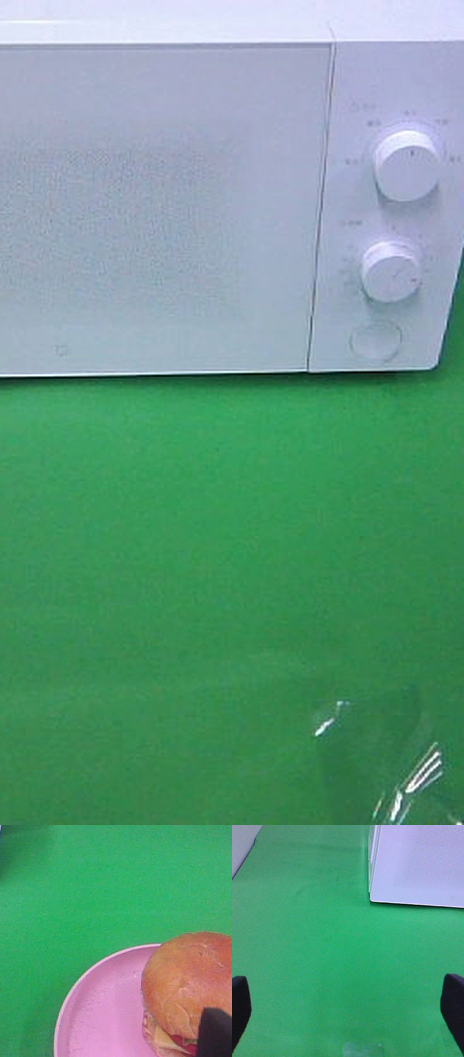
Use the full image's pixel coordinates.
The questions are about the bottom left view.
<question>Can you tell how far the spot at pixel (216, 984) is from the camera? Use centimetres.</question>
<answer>Looks like 31.0 cm.</answer>
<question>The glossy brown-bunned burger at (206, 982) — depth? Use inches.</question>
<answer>12.3 in, roughly.</answer>
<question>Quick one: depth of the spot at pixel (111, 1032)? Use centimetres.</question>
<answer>Roughly 38.6 cm.</answer>
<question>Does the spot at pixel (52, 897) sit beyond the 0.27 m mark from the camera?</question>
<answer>yes</answer>
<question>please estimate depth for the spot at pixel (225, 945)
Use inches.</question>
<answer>The camera is 12.8 in from the spot at pixel (225, 945).</answer>
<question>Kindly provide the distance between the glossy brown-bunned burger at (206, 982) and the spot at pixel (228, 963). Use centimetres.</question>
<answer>Around 2.3 cm.</answer>
